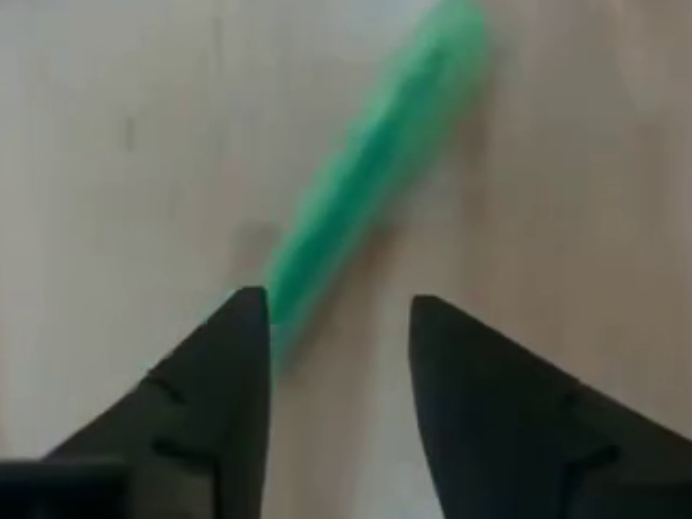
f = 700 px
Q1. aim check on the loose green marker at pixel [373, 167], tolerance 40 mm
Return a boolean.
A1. true

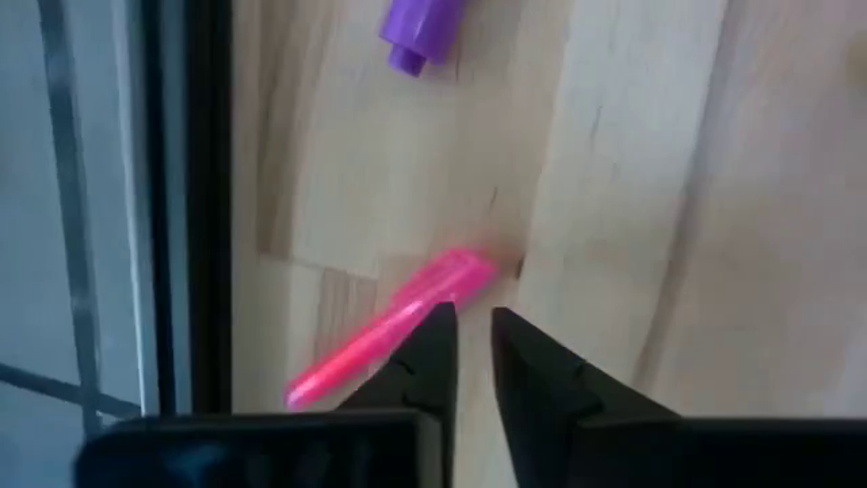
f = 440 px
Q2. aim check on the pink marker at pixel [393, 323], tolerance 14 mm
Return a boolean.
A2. false

